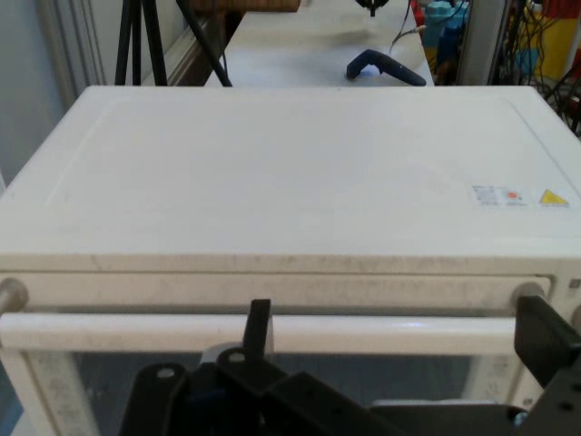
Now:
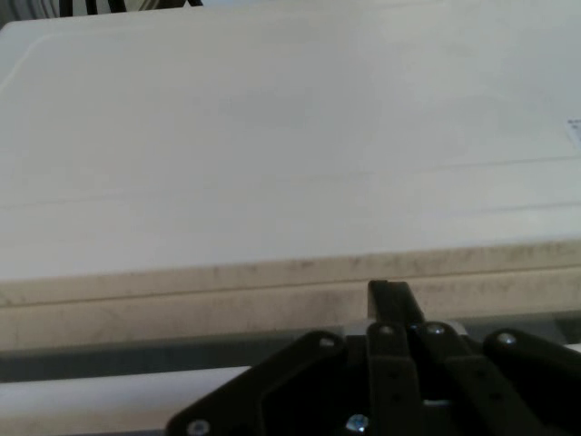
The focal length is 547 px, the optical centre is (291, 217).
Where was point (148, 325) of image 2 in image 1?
[186, 293]
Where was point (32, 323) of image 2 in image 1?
[111, 285]
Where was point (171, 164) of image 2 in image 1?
[208, 193]
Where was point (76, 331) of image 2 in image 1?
[139, 293]
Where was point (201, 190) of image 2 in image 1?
[228, 210]
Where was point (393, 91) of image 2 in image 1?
[363, 158]
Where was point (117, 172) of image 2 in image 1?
[172, 195]
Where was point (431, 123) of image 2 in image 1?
[384, 181]
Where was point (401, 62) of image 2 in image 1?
[372, 139]
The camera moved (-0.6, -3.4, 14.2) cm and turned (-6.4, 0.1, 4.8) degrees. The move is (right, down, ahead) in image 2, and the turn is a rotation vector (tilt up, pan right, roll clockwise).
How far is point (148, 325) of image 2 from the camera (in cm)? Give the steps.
In image 1: (186, 293)
Lens distortion: small
Without the rotation = (186, 293) rotated by (6.4, -0.1, -4.8) degrees = (190, 240)
Shift in y = 240 - 325 = -85 px
Pixels from centre = 240 - 217 = 23 px
Depth = (focal length · move down - pixels from centre · move ahead) / shift = (547 · (-3.4) - 23 · 14.2) / (-85) = (-1859.8 - 326.6) / (-85) = -2186.4 / (-85) = 25.7 cm
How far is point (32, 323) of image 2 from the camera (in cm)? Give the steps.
In image 1: (111, 285)
Lens distortion: small
Without the rotation = (111, 285) rotated by (6.4, -0.1, -4.8) degrees = (115, 238)
Shift in y = 238 - 323 = -85 px
Pixels from centre = 238 - 217 = 21 px
Depth = (focal length · move down - pixels from centre · move ahead) / shift = (547 · (-3.4) - 21 · 14.2) / (-85) = (-1859.8 - 298.2) / (-85) = -2158 / (-85) = 25.4 cm
